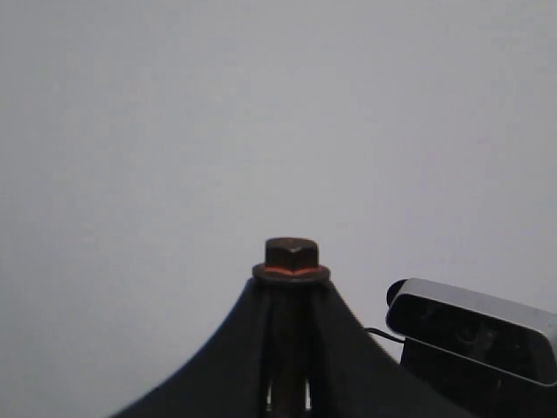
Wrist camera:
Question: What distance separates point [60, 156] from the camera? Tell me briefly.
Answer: Somewhere near 30.1 inches.

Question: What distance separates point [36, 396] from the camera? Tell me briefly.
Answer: Somewhere near 34.9 inches.

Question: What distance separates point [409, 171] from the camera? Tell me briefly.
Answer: Somewhere near 23.1 inches.

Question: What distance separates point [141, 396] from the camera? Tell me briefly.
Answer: Somewhere near 31.6 inches.

